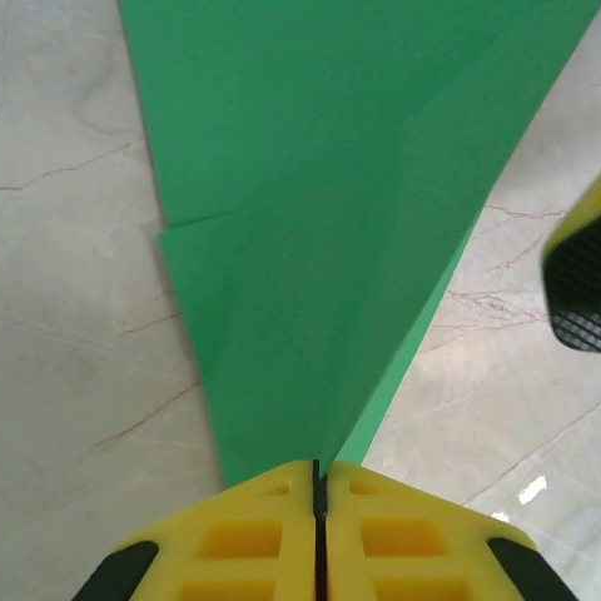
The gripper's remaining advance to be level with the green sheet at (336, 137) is 2.2 inches.
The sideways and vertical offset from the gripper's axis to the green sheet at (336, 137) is 0.2 inches right and 2.2 inches up.
